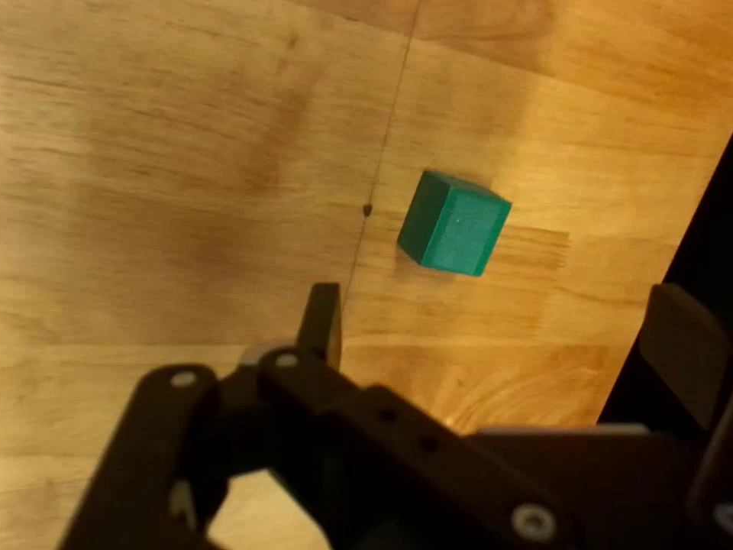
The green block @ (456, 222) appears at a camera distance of 30 cm.
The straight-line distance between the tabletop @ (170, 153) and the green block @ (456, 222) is 15 cm.
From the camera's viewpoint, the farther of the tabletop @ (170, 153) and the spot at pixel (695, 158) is the spot at pixel (695, 158).
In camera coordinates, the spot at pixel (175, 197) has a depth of 27 cm.
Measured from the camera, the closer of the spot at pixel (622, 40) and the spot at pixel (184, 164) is the spot at pixel (184, 164).
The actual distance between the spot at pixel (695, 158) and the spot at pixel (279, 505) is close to 37 cm.
